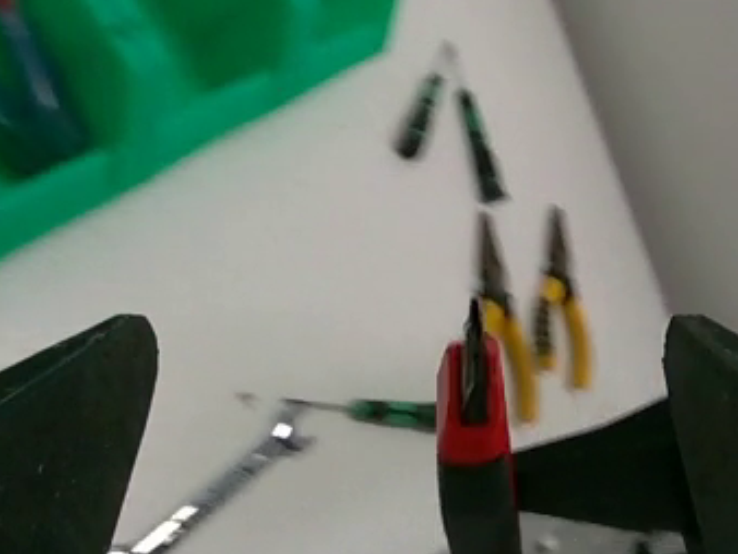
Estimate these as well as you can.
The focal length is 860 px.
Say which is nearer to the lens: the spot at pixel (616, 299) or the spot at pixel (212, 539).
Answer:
the spot at pixel (212, 539)
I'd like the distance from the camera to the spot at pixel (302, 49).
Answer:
0.464 m
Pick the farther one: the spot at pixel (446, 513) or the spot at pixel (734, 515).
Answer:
the spot at pixel (446, 513)
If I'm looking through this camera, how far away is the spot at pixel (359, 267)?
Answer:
0.529 m
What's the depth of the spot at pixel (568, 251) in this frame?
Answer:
0.718 m
